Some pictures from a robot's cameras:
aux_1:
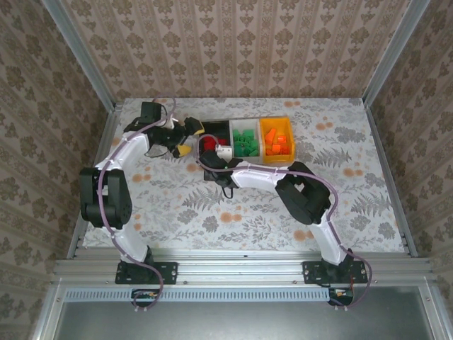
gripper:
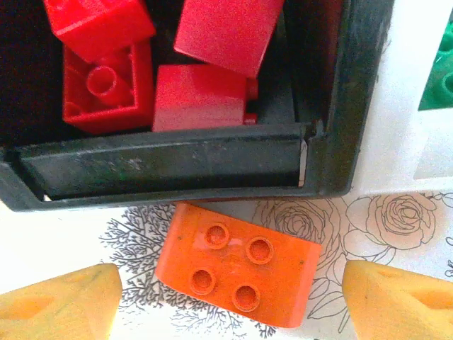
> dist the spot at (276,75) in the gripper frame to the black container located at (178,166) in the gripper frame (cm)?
6.5 centimeters.
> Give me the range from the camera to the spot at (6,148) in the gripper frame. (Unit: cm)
8.7 centimeters.
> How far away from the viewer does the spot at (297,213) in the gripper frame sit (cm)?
11.8 centimeters.
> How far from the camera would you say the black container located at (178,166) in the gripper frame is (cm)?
8.7 centimeters.
